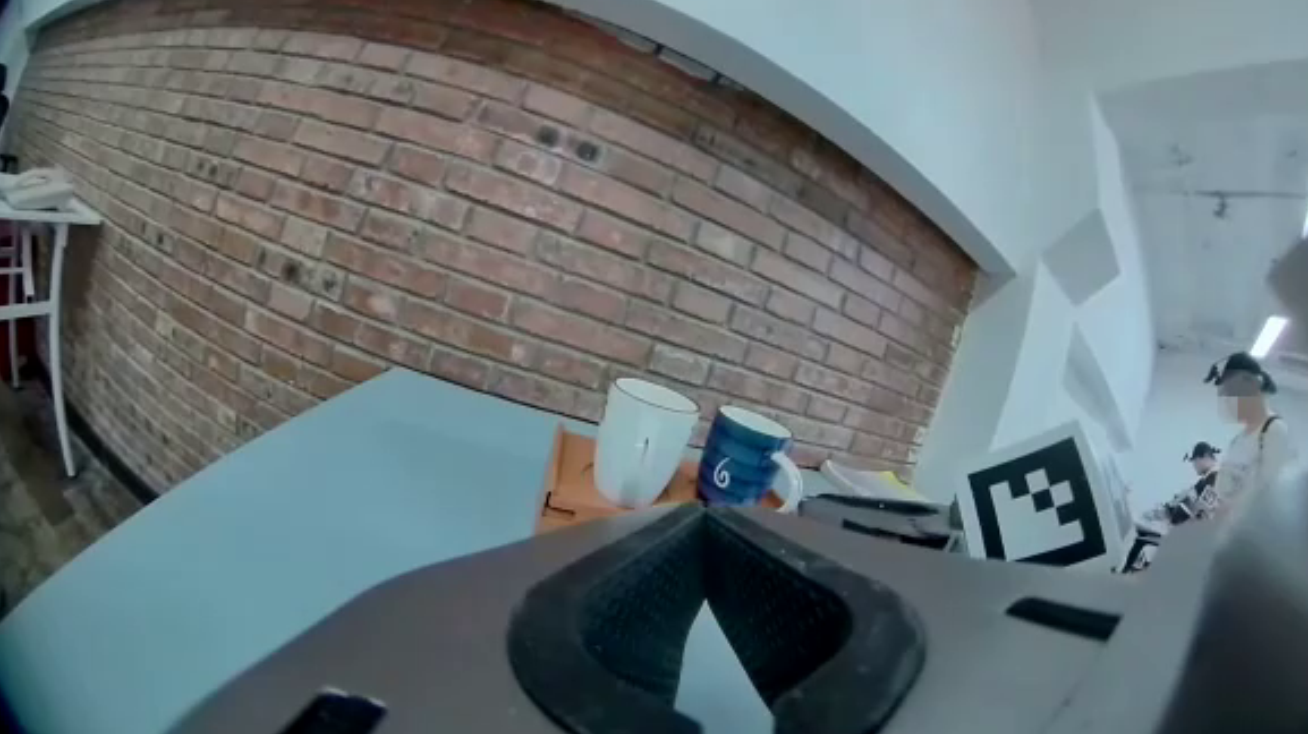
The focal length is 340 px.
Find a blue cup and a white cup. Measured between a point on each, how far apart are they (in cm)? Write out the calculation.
Blue cup: at (746, 447), depth: about 27.8 cm
White cup: at (647, 427), depth: about 24.2 cm
Gap across the image: about 8.3 cm
Depth gap = 27.8 - 24.2 = 3.6 cm
Total distance = sqrt(gap across the image^2 + depth gap^2) = sqrt(8.3^2 + 3.6^2) = 9.0 cm
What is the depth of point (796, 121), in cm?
61.1
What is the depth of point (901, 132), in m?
0.53
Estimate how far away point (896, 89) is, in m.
0.51
